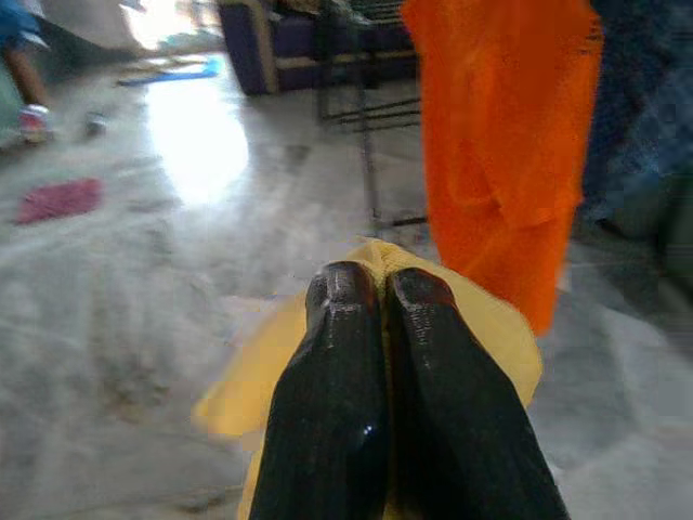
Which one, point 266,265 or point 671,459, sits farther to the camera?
point 266,265

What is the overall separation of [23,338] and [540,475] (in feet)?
3.93

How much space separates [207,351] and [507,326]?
35.49 inches

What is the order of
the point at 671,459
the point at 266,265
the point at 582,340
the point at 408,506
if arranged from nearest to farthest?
1. the point at 408,506
2. the point at 671,459
3. the point at 582,340
4. the point at 266,265

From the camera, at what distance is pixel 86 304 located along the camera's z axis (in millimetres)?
1044

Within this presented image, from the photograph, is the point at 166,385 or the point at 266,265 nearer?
the point at 166,385

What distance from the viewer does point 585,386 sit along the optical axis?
33.58 inches

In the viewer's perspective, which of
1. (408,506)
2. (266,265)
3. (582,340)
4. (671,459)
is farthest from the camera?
(266,265)

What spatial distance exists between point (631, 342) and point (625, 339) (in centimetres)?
1.3

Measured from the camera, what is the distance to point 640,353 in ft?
2.94

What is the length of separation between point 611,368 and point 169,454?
34.54 inches

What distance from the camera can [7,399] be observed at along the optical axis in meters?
0.87

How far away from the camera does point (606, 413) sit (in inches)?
32.30

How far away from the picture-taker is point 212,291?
3.493 ft

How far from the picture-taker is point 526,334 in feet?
0.40

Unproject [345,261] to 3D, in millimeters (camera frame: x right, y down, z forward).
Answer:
(-1, 1, 93)

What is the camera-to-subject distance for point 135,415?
2.775 ft

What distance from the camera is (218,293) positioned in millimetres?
1061

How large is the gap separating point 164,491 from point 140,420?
141 millimetres

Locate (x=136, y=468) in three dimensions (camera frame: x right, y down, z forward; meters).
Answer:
(-0.393, 0.392, 0.799)

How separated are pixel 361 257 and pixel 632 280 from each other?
3.819 feet

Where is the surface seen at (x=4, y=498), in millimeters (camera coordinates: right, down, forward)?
(-621, 438, 786)

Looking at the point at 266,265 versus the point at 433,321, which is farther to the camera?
the point at 266,265
